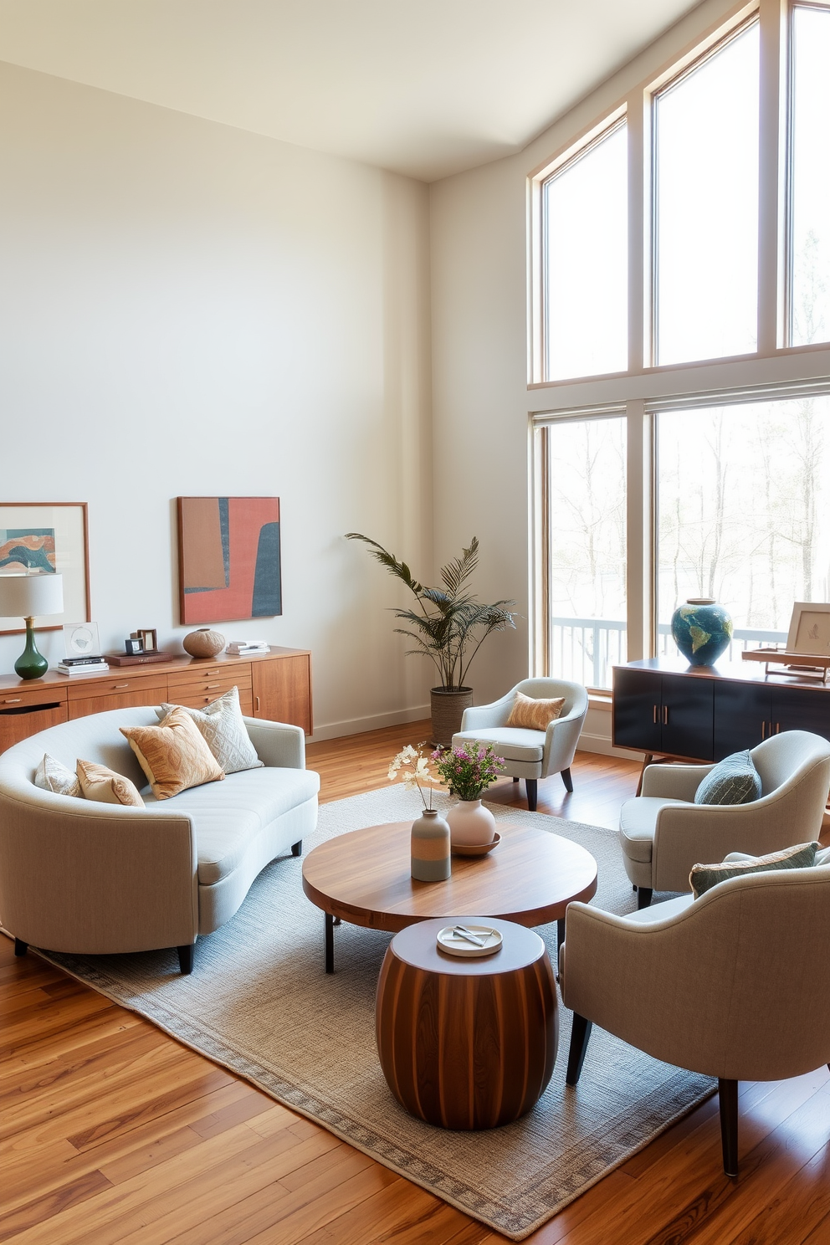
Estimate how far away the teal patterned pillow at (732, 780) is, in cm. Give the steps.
Endpoints: (696, 790), (762, 790)
Actual span ≈ 25.5 cm
Apparent span = 762 - 696 = 66 px
Focal length ≈ 980 px
Depth = focal length * actual span / apparent span = 980 * 25.5 / 66 = 378.6 cm
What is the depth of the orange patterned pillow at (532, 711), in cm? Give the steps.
Endpoints: (511, 708), (560, 715)
Actual span ≈ 30.0 cm
Apparent span = sqrt((560 - 511)^2 + (715 - 708)^2) = 49 px
Depth = focal length * actual span / apparent span = 980 * 30.0 / 49 = 600.0 cm
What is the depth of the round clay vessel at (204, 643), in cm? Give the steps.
Endpoints: (182, 643), (226, 643)
Actual span ≈ 28.0 cm
Apparent span = 226 - 182 = 44 px
Depth = focal length * actual span / apparent span = 980 * 28.0 / 44 = 623.6 cm
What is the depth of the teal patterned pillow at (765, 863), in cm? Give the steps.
Endpoints: (690, 882), (818, 846)
Actual span ≈ 36.2 cm
Apparent span = sqrt((818 - 690)^2 + (882 - 846)^2) = 133 px
Depth = focal length * actual span / apparent span = 980 * 36.2 / 133 = 266.7 cm
